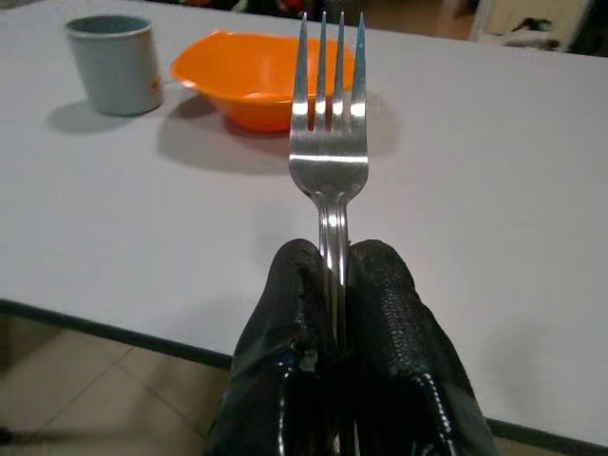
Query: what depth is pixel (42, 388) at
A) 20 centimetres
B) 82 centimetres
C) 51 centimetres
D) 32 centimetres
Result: B)
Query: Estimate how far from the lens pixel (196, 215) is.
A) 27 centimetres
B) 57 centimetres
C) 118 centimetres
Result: A)
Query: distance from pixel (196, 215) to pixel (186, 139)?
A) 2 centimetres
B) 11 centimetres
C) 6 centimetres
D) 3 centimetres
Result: B)
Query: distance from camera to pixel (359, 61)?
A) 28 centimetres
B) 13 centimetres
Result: B)
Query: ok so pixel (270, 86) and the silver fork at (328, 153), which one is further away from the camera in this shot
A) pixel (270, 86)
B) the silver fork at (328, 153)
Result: A)
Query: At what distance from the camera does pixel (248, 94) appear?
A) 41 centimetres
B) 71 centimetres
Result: A)
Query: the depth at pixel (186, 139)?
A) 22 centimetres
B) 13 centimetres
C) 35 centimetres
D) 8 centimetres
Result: C)
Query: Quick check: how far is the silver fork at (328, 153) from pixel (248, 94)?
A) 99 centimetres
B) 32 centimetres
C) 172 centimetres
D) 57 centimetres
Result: B)
